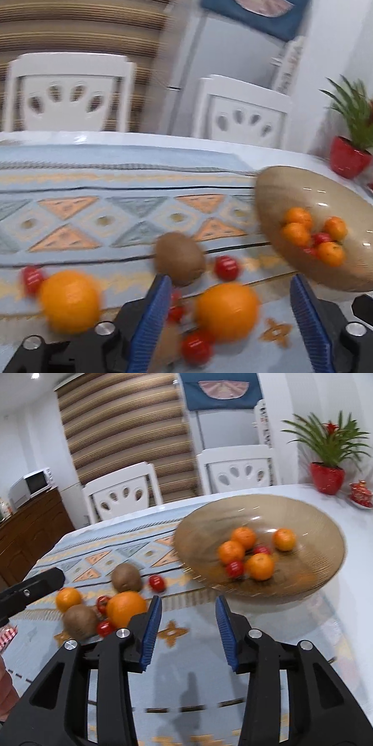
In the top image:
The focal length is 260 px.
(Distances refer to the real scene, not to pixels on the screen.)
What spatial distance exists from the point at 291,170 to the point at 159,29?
5.111 ft

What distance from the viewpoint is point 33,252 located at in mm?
249

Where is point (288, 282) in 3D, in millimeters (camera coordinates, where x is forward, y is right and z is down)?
(295, 127, 120)

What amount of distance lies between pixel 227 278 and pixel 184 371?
0.120 metres

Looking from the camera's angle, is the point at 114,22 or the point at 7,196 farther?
the point at 114,22

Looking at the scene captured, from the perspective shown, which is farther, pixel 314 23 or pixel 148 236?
pixel 314 23

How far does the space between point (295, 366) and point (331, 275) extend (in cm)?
10.5

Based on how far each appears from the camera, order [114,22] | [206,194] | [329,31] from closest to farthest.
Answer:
[206,194] < [329,31] < [114,22]

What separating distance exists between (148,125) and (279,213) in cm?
121.3

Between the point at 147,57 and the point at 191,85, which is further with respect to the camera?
the point at 147,57

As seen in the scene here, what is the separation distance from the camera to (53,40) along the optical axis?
4.453 feet

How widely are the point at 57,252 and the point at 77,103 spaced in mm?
534

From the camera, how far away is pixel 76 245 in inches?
10.82

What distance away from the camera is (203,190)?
0.426m

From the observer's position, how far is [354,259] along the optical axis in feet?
1.174

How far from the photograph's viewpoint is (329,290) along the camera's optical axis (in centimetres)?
29.0

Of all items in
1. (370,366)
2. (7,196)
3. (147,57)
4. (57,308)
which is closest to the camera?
(370,366)

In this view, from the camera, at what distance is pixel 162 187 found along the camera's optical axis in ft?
1.351

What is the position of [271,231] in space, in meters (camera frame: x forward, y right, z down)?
(0.281, 0.096, 0.050)

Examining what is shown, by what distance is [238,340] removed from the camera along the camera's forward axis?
198 mm

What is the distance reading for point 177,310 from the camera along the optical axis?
209mm

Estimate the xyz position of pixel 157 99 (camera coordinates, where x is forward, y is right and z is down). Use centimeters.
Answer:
(135.0, -16.4, -46.9)

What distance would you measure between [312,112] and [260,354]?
2.861 ft
